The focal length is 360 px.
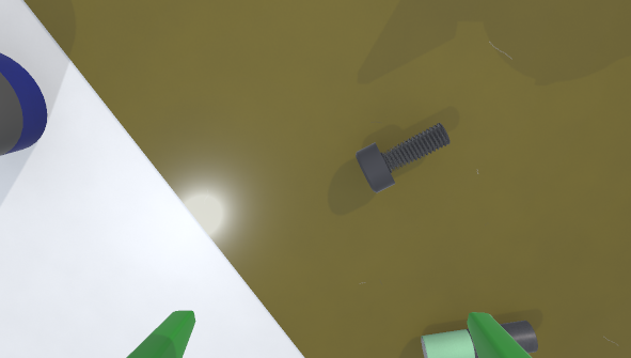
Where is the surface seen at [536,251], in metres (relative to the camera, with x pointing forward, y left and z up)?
(0.197, -0.130, -0.042)

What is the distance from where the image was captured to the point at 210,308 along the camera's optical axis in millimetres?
220

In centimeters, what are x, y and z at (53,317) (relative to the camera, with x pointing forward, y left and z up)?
(22.7, 16.0, -8.6)

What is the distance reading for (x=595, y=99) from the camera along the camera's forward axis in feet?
0.56

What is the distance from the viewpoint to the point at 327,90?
177 mm

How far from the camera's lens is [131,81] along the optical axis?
0.18m

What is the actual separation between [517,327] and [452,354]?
4.3cm

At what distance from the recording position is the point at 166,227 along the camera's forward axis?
205 millimetres

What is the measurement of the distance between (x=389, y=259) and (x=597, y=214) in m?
0.12

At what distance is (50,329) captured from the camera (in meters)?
0.23

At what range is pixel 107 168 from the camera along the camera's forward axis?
0.642 ft

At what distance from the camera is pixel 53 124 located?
190mm
